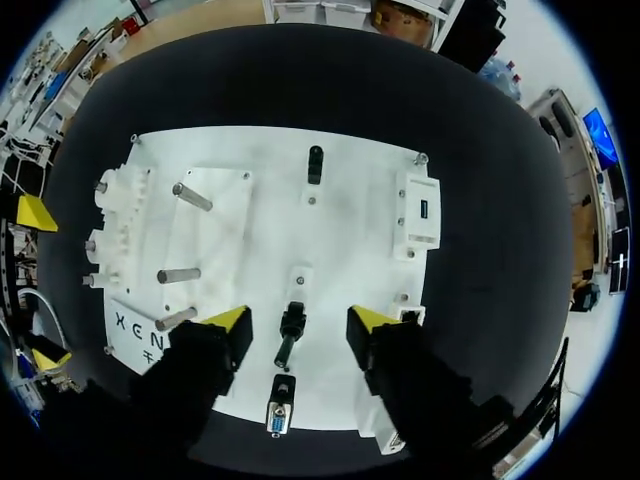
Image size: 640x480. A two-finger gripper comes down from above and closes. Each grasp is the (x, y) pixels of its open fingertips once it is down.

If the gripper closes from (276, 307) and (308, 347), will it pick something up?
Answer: Yes

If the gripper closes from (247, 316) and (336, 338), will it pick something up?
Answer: Yes

